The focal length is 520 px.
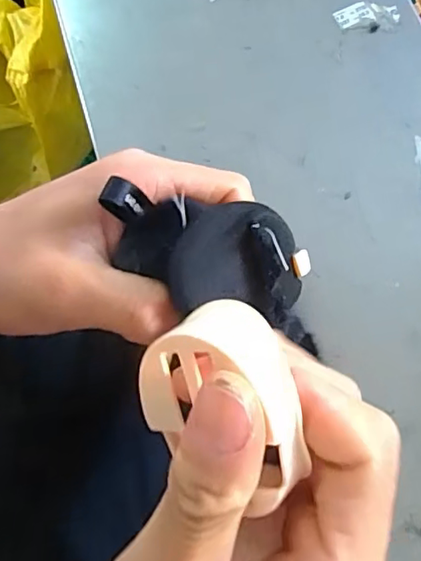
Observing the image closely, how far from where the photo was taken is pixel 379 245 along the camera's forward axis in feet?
1.027

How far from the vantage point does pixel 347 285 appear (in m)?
0.316

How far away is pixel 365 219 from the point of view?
31.5 centimetres

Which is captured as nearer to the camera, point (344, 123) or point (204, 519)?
point (204, 519)

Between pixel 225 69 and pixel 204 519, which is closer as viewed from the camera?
pixel 204 519

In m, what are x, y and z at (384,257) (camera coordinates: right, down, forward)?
(0.106, -0.014, 0.312)

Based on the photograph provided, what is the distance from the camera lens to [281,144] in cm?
32.5

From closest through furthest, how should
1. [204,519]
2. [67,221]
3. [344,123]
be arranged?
[204,519] < [67,221] < [344,123]

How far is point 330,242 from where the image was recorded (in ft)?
1.045

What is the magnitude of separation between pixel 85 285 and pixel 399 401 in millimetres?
192

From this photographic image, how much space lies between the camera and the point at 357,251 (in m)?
0.315

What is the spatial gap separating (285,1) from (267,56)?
0.047 m

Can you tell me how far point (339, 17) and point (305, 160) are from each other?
0.359ft

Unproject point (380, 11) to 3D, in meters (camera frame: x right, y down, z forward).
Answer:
(0.119, -0.188, 0.320)

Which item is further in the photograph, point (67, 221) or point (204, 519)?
point (67, 221)

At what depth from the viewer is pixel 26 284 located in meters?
0.213

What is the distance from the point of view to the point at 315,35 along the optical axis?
1.057 feet

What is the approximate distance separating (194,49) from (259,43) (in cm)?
4.5

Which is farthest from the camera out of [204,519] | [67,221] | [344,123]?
[344,123]

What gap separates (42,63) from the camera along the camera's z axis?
49.8cm

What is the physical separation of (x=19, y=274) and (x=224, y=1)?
237 mm

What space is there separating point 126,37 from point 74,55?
0.035 meters

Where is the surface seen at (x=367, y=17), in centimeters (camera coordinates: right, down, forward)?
(10.8, -18.3, 32.1)
